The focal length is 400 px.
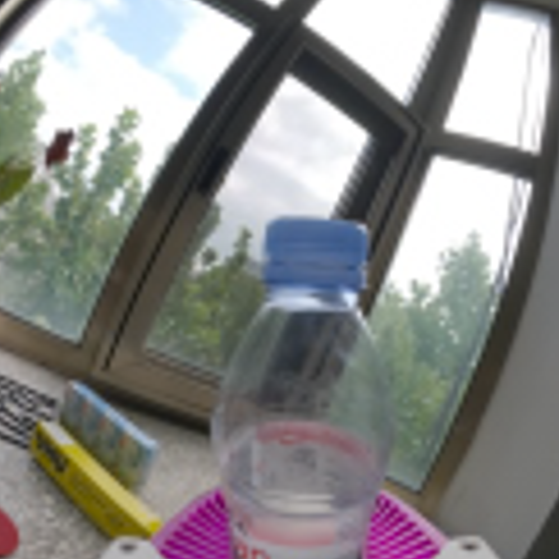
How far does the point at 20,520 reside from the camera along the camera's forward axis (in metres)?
0.299

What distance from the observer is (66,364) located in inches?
34.11

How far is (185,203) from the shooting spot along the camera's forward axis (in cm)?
90.6

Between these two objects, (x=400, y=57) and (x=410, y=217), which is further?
(x=400, y=57)

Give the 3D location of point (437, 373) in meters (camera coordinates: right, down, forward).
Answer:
(0.448, 0.258, 1.052)

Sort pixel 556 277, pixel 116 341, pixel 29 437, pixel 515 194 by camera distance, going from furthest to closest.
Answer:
pixel 515 194 > pixel 556 277 > pixel 116 341 > pixel 29 437

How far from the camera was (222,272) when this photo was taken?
104.9 cm

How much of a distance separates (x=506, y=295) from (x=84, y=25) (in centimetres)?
139.7

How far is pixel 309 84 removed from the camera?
1.115 meters

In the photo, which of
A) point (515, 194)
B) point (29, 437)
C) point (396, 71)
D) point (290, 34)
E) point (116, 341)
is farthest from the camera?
point (396, 71)

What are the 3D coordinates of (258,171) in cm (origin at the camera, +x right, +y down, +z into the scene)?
(-5.7, -29.6, 107.1)

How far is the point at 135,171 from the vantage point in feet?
3.105

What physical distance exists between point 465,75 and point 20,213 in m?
1.652

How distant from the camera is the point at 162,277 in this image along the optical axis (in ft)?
2.940

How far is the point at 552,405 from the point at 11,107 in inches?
60.90

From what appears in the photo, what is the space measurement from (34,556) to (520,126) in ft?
5.485

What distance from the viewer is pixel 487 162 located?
3.870 feet

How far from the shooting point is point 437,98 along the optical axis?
135.7 cm

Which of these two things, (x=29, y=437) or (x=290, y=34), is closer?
(x=29, y=437)

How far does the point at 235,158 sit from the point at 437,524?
1.091 m

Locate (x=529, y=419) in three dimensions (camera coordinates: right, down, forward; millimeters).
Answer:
(630, 334, 820)

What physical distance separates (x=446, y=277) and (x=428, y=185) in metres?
0.343

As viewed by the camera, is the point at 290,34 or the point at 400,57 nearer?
the point at 290,34
